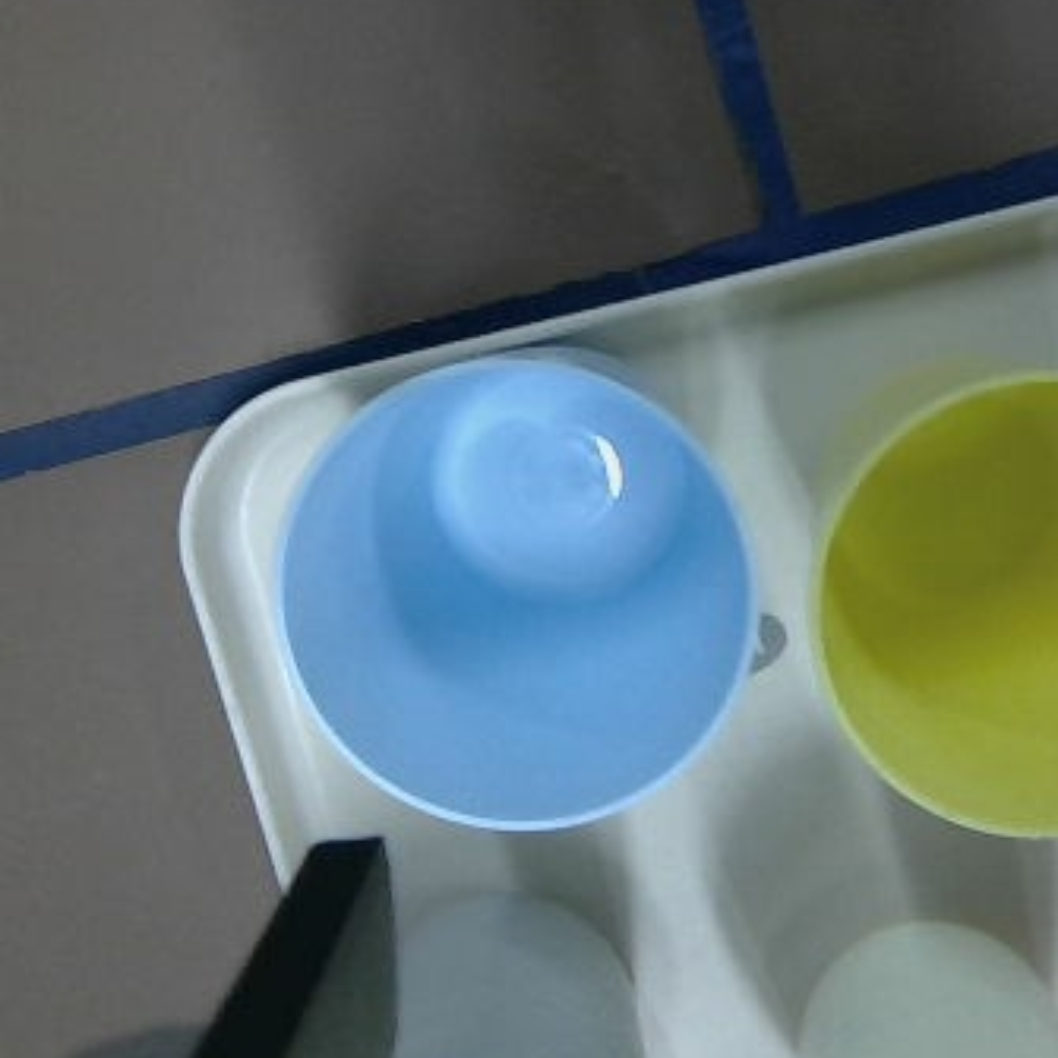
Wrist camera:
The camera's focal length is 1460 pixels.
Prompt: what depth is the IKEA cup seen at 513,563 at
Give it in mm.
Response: 304

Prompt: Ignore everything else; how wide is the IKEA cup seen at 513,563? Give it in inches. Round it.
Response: 3

